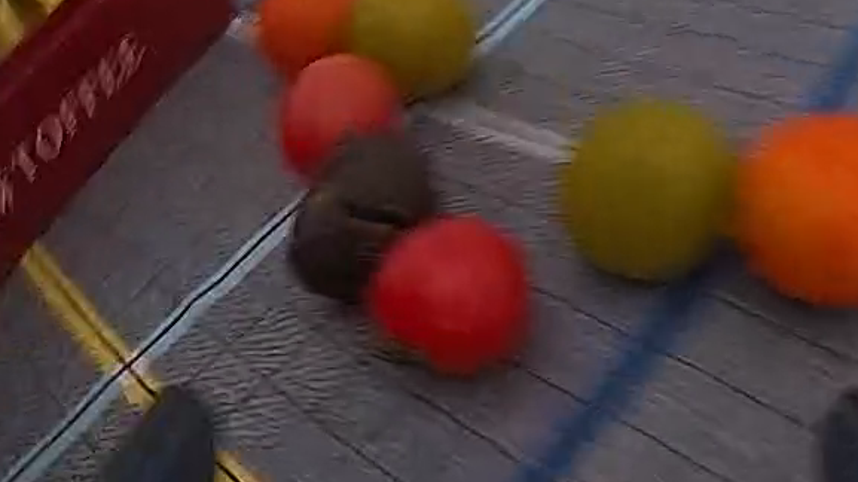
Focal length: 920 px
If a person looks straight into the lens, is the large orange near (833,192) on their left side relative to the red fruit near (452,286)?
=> Yes
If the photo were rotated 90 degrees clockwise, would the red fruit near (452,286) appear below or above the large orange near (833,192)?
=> Above
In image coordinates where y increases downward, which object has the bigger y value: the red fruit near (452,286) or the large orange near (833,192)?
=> The red fruit
